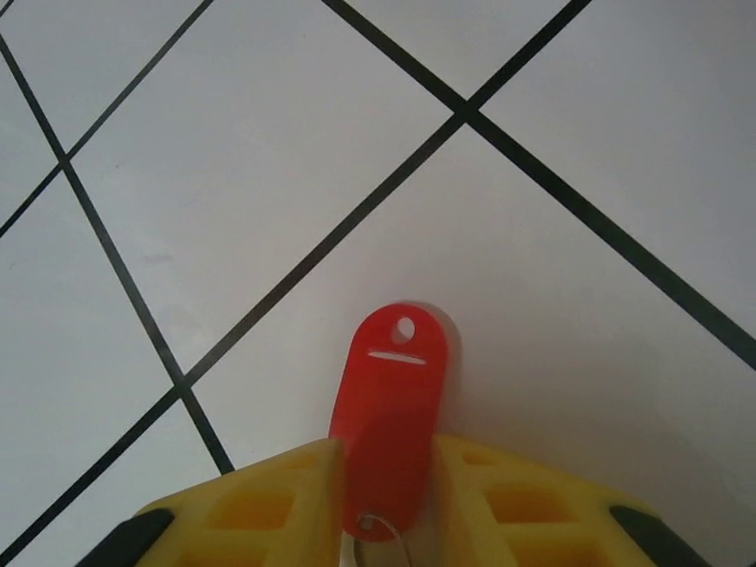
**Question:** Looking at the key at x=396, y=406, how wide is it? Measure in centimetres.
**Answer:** The true width of the key at x=396, y=406 is 2 cm.

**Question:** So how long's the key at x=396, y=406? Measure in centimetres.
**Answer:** The longest measurement of the key at x=396, y=406 is around 5 cm.

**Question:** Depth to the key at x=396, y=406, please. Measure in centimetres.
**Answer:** The z-distance from the camera to the key at x=396, y=406 is 10 cm.

